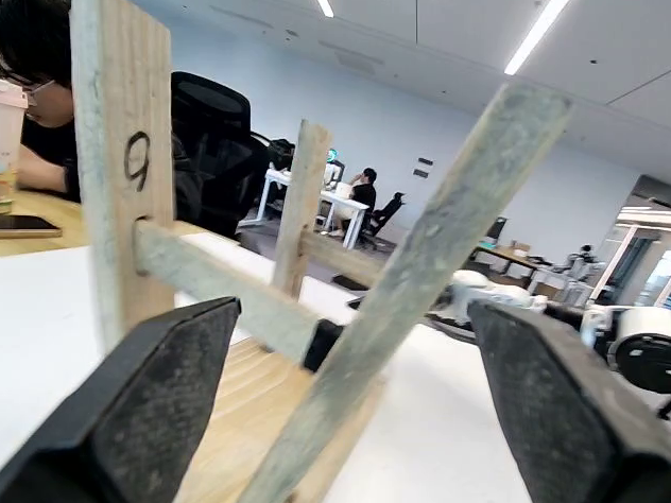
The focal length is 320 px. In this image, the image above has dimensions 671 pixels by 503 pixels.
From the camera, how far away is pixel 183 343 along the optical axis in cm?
6.8

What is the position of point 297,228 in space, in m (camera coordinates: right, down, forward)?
(-0.035, -0.021, 0.301)

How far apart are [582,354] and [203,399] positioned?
81mm

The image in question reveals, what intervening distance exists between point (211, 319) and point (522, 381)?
7.4 cm

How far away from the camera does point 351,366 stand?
0.095 meters

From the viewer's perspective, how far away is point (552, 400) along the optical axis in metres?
0.057

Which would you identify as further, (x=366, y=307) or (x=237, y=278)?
(x=237, y=278)

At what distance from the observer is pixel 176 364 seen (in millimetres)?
65

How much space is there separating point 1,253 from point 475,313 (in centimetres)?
54.0

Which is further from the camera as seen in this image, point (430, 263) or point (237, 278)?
point (237, 278)

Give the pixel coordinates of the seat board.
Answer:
[256,405]

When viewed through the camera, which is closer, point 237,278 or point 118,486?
point 118,486

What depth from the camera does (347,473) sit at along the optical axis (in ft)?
0.759

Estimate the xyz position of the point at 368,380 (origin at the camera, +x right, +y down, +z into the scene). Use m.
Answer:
(0.010, 0.040, 0.096)

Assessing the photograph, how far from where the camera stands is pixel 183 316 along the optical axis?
72 millimetres

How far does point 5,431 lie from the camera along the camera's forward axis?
183mm

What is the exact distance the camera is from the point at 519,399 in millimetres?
66
